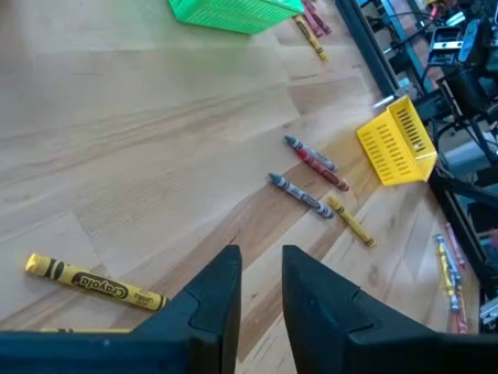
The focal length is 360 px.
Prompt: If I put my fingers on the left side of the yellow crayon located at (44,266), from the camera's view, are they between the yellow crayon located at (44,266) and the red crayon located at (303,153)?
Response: no

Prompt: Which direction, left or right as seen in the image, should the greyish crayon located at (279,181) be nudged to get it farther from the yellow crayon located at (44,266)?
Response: right

